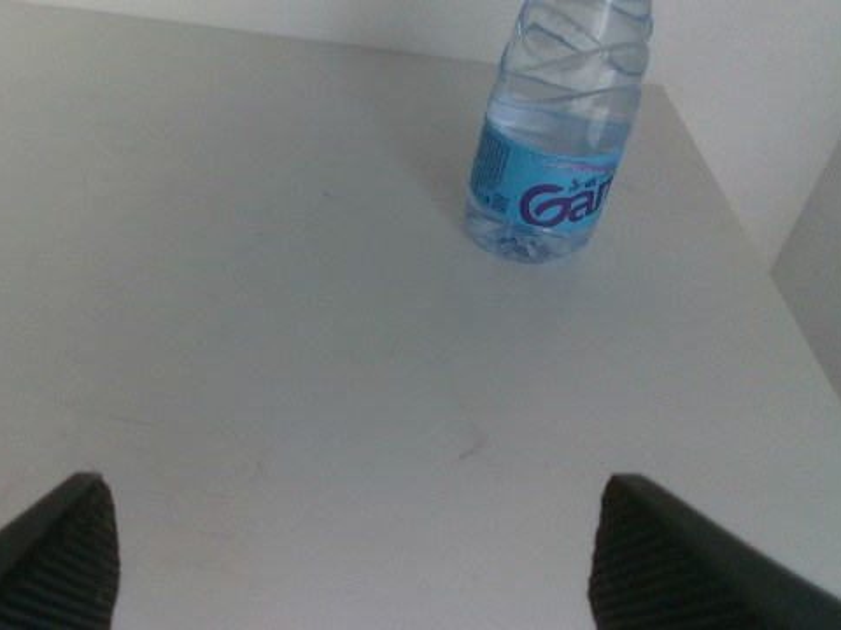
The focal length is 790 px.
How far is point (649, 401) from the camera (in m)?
0.33
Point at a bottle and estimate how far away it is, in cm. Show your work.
Location: (566, 95)
Endpoints: (490, 105), (625, 142)
Span in pixels = √((625 - 490)² + (142 - 105)²) = 140 px
Physical span ≈ 6.3 cm
Distance = focal length × physical span / span in pixels = 790 × 6.3 / 140 = 35.5 cm
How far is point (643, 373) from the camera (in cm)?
34.6
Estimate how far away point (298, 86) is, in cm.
53.0
